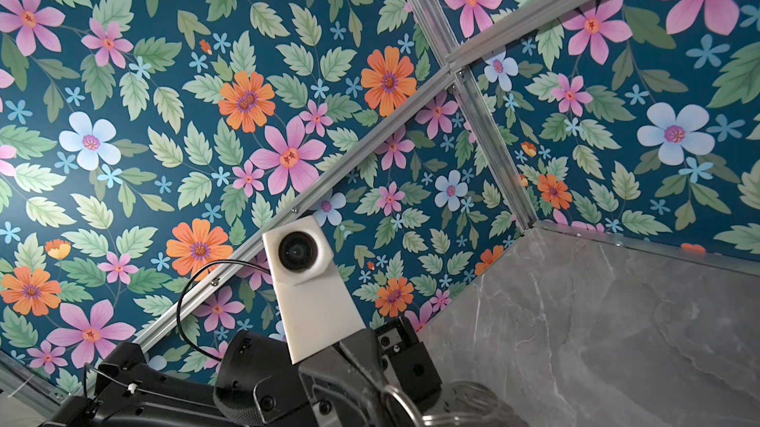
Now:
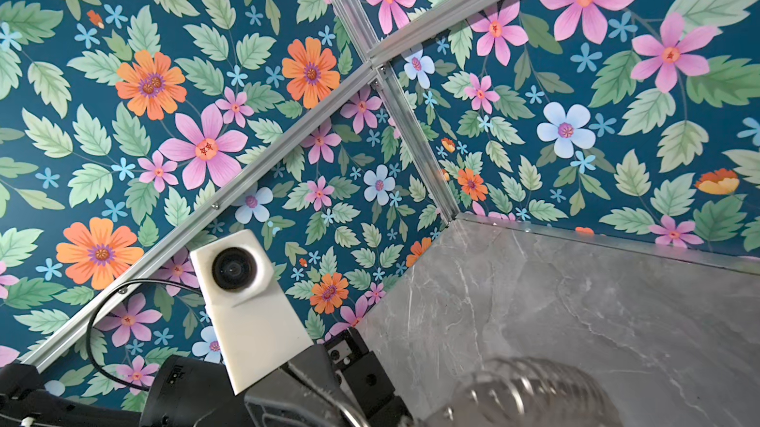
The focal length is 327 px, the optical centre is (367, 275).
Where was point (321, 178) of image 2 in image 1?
[392, 184]
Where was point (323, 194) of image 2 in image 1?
[394, 199]
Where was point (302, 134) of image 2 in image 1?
[376, 141]
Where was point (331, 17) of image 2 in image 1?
[411, 25]
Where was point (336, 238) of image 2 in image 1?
[404, 243]
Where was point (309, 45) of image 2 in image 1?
[387, 54]
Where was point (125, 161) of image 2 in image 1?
[222, 169]
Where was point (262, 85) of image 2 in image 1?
[341, 96]
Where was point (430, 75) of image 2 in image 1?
[513, 77]
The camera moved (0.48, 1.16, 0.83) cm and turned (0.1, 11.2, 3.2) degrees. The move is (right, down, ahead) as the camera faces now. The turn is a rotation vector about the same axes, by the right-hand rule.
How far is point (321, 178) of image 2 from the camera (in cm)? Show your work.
In image 1: (392, 184)
Lens distortion: small
With the camera's turn undone = (392, 184) rotated by (-0.1, -11.2, -3.2) degrees = (323, 185)
Disparity in y = 185 - 178 = 7 px, too small to triangulate
Depth by eye ≈ 72.8 cm
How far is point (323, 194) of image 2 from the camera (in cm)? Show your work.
In image 1: (394, 199)
Lens distortion: small
With the camera's turn undone = (394, 199) rotated by (-0.1, -11.2, -3.2) degrees = (326, 200)
Disparity in y = 200 - 194 = 6 px, too small to triangulate
Depth by eye ≈ 74.1 cm
